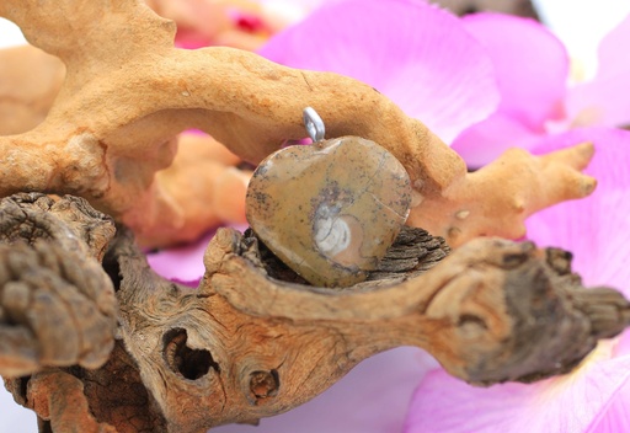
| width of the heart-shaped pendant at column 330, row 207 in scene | 2.4 cm. |
